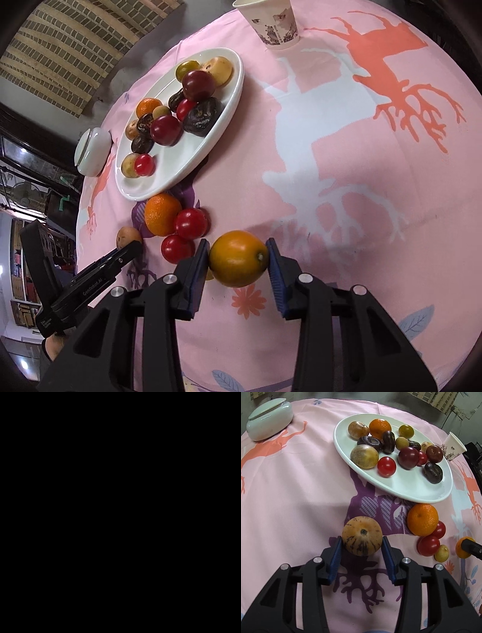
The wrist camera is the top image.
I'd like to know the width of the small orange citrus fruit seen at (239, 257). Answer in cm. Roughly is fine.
4
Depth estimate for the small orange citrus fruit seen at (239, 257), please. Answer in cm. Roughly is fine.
10
